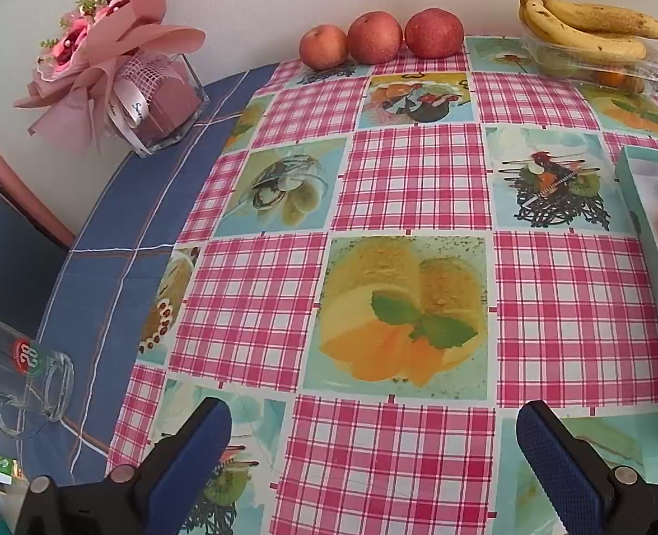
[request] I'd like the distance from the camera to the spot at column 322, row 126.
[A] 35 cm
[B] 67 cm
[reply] [A] 35 cm
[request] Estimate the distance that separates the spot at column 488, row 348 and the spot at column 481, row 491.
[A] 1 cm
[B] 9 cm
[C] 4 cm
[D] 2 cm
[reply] [B] 9 cm
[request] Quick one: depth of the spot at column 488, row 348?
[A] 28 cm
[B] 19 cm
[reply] [B] 19 cm
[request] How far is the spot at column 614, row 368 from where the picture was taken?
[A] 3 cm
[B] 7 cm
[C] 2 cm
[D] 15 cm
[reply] [D] 15 cm
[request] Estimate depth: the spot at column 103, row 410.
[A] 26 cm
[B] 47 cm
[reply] [A] 26 cm
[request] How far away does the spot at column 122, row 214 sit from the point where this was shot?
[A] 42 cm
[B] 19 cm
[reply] [A] 42 cm
